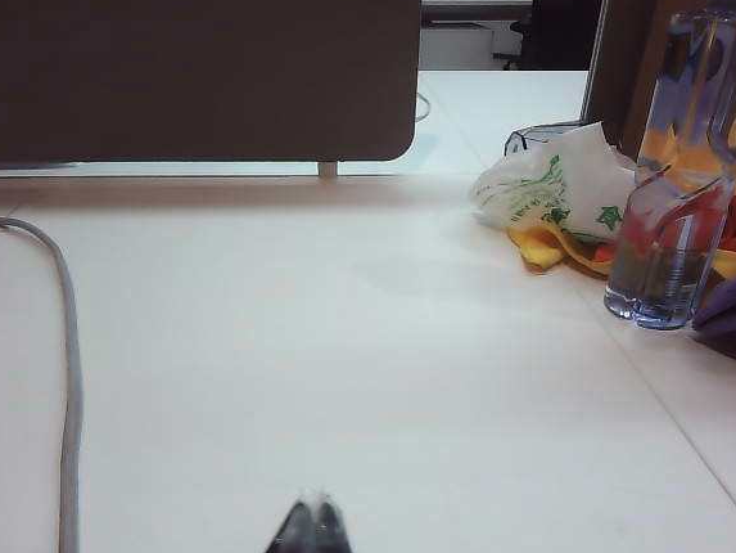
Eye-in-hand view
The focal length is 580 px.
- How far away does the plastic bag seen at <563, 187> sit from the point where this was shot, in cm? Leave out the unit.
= 50
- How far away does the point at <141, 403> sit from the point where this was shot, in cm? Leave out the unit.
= 35
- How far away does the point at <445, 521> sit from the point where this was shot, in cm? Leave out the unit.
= 28
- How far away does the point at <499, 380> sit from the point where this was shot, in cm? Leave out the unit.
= 38
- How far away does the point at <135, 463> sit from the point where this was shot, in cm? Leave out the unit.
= 31
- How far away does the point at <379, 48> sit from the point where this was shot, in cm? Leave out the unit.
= 63
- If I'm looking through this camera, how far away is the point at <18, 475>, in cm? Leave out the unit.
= 30
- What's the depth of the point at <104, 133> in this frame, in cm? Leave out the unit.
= 66
